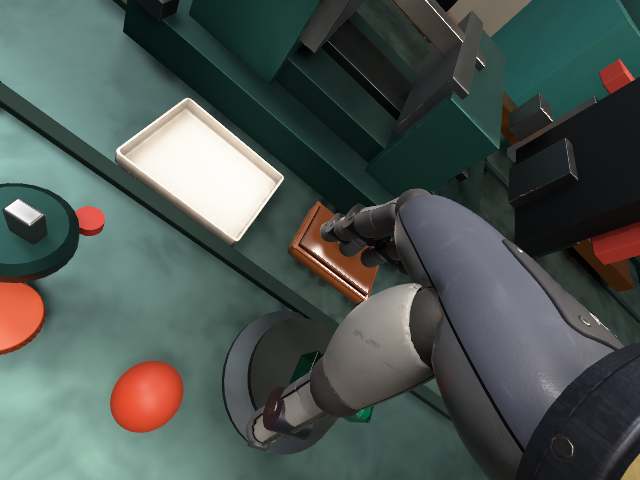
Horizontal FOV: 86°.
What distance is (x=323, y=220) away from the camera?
476mm

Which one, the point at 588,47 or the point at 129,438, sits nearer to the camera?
the point at 129,438

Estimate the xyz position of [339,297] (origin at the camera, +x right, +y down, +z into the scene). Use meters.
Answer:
(0.027, 0.080, 0.480)

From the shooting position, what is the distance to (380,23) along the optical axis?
2.932 feet

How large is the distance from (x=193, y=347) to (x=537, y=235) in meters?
0.41

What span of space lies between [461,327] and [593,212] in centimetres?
39.0

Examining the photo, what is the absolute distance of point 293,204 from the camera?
0.50m

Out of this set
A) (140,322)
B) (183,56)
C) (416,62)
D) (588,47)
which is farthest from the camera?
(588,47)

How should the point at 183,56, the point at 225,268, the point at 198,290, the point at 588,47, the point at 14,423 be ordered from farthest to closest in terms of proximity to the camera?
1. the point at 588,47
2. the point at 183,56
3. the point at 225,268
4. the point at 198,290
5. the point at 14,423

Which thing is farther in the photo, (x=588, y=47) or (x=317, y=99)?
(x=588, y=47)

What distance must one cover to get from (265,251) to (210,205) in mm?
88

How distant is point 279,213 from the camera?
0.48 metres

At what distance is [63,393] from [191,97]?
37.4cm

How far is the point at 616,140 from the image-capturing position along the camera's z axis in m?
0.41

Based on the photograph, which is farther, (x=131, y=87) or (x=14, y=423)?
(x=131, y=87)

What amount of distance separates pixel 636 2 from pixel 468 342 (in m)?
1.94

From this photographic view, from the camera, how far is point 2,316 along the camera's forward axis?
26.7cm

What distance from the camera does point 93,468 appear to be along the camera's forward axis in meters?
0.28

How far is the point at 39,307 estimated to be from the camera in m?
0.28

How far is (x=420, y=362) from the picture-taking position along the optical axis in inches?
3.69

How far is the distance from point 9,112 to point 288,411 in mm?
403

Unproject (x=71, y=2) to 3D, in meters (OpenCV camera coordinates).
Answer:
(-0.307, -0.294, 0.426)

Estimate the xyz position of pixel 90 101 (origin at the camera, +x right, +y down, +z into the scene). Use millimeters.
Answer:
(-261, -157, 391)
